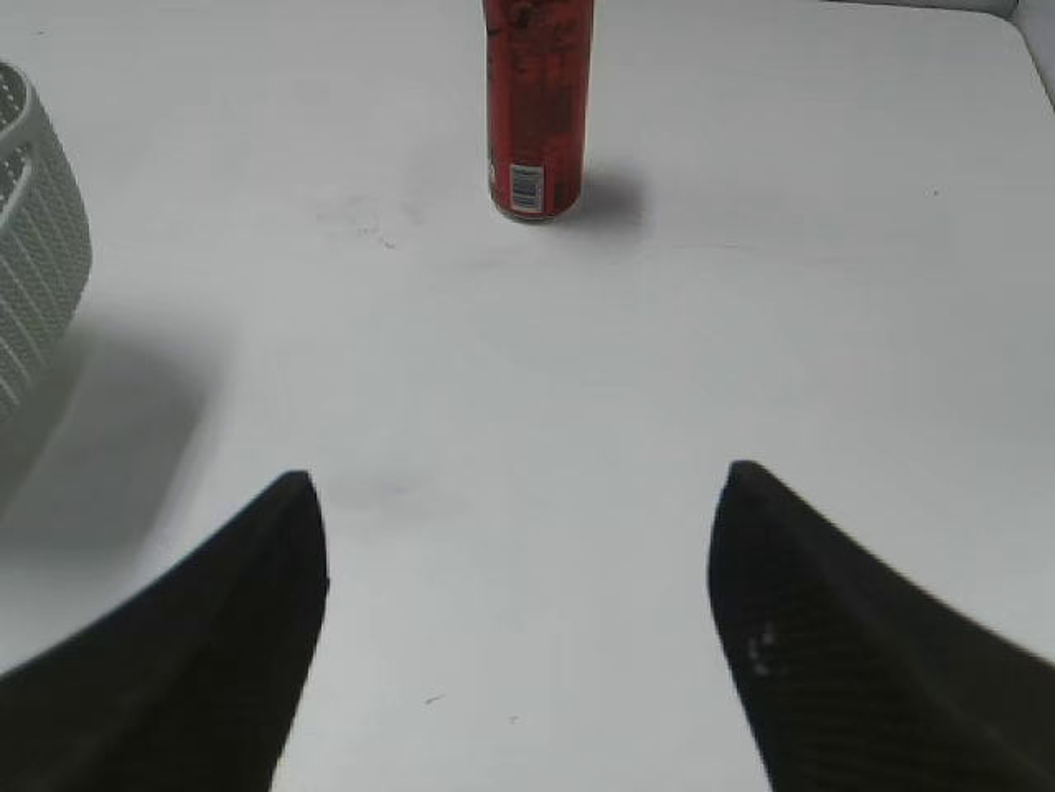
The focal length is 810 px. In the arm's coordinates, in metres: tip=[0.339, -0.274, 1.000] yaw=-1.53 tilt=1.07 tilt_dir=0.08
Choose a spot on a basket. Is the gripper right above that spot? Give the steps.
Basket: at (33, 266)
Where the gripper would land: below the picture
Offset right in the picture: about -0.187 m
Offset up in the picture: about 0.166 m
Picture right, in the arm's axes = (cos(yaw), sin(yaw)) = (cos(-1.53), sin(-1.53)) = (0.041, -0.999)
Picture up, in the arm's axes = (-sin(yaw), cos(yaw)) = (0.999, 0.041)
Move = offset right * picture right + offset up * picture up = -0.187 * (0.041, -0.999) + 0.166 * (0.999, 0.041) = (0.158, 0.194) m
New position = tip + move = (0.339, -0.274) + (0.158, 0.194) = (0.497, -0.080) m
Length of the move = sqrt(0.158^2 + 0.194^2) = 0.250 m
Lined up (within 0.02 m)? 0.250 >= 0.02, so no
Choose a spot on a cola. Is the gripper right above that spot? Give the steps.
Cola: at (538, 108)
Where the gripper would land: below the picture
Offset right in the picture: about 0.004 m
Offset up in the picture: about 0.299 m
Picture right, in the arm's axes = (cos(yaw), sin(yaw)) = (cos(-1.53), sin(-1.53)) = (0.041, -0.999)
Picture up, in the arm's axes = (-sin(yaw), cos(yaw)) = (0.999, 0.041)
Move = offset right * picture right + offset up * picture up = 0.004 * (0.041, -0.999) + 0.299 * (0.999, 0.041) = (0.299, 0.008) m
New position = tip + move = (0.339, -0.274) + (0.299, 0.008) = (0.638, -0.266) m
Length of the move = sqrt(0.299^2 + 0.008^2) = 0.299 m
Lined up (within 0.02 m)? 0.299 >= 0.02, so no
